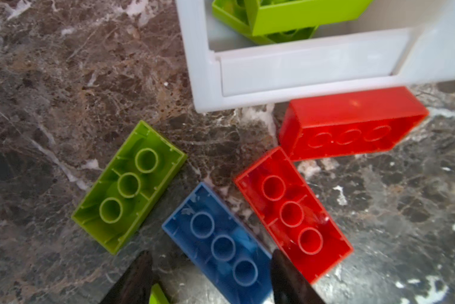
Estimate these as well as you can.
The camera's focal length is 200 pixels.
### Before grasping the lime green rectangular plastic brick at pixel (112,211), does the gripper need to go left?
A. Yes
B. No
A. Yes

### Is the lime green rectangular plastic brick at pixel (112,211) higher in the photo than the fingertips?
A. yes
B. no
A. yes

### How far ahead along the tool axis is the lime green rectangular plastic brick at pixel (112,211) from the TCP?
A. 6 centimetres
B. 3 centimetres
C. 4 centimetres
B. 3 centimetres

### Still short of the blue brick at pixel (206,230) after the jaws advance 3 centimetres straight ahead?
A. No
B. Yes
A. No

